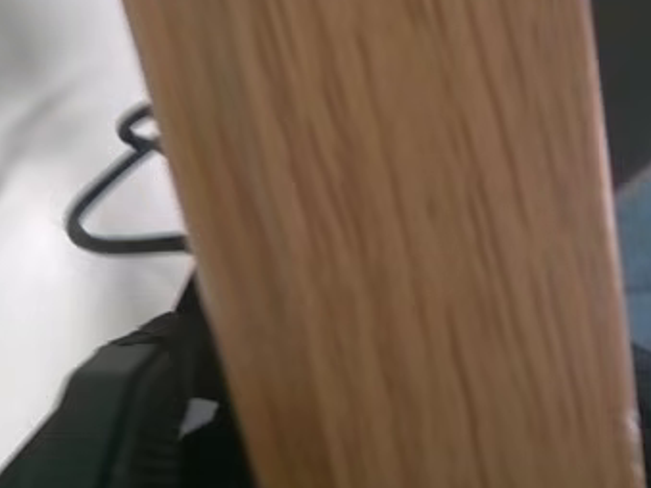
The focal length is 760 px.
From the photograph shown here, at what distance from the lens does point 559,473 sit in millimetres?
65

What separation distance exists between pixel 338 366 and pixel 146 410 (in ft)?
0.07

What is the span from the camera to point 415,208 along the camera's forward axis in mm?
65

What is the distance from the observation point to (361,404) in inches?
2.63

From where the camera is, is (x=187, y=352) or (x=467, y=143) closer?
(x=467, y=143)

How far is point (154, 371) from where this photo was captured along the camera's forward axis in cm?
8.3

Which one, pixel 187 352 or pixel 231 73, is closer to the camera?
pixel 231 73

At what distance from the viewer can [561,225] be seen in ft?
0.21

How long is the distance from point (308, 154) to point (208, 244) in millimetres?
12

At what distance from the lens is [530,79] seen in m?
0.06

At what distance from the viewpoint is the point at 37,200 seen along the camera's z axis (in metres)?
0.27

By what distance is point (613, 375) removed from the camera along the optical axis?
6.5 centimetres

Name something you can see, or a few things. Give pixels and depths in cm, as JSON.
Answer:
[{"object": "wooden rail", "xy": [409, 294], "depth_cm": 6.6}]

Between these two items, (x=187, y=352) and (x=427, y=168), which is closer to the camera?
(x=427, y=168)

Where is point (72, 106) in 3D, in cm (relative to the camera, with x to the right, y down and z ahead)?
(-10.2, -5.5, 30.3)

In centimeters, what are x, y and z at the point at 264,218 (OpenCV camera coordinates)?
(-0.5, -0.2, 6.6)

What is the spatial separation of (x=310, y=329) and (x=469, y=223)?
0.054 ft
